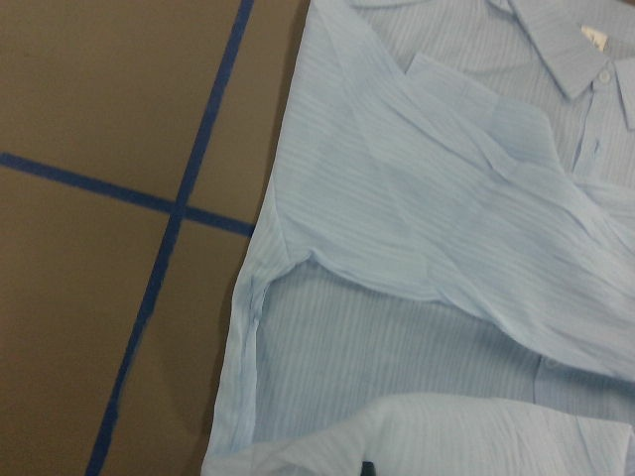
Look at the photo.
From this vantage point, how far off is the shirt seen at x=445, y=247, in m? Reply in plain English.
The shirt seen at x=445, y=247 is at a depth of 0.362 metres.
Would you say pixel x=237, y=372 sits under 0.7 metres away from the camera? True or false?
True
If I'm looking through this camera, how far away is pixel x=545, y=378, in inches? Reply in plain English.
Pixel x=545, y=378 has a depth from the camera of 14.0 inches.
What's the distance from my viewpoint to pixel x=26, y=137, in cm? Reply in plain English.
From the lens, pixel x=26, y=137 is about 33.1 centimetres away.
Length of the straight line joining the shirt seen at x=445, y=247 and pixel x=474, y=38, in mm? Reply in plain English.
The shirt seen at x=445, y=247 and pixel x=474, y=38 sit about 188 millimetres from each other.
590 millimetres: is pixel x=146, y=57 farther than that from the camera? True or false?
False
